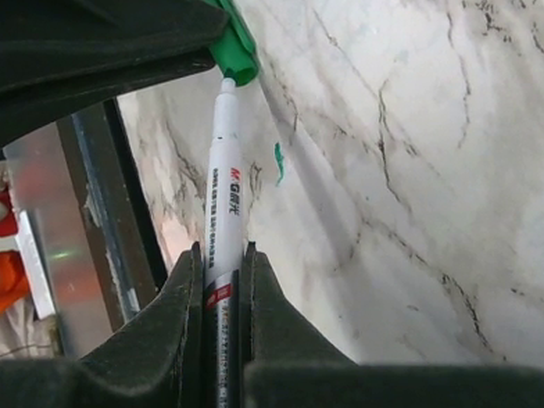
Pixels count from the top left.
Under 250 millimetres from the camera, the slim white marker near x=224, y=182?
yes
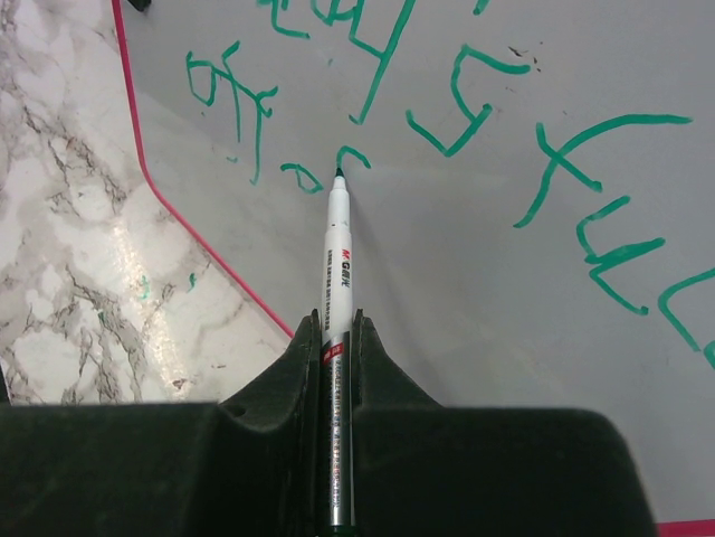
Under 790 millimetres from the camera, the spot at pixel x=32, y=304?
yes
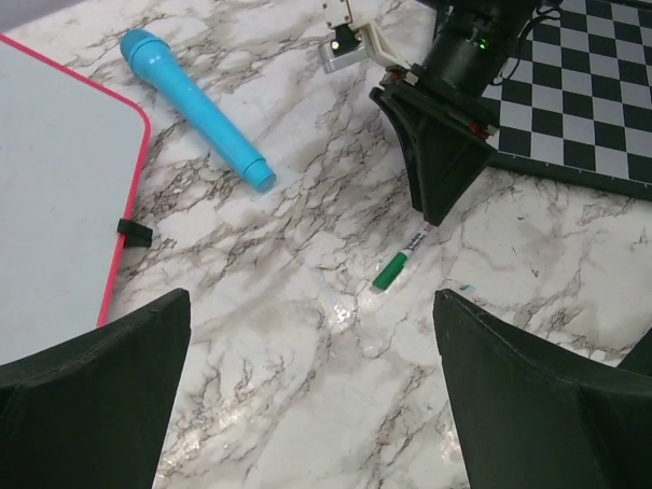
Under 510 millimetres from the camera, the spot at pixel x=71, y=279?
yes
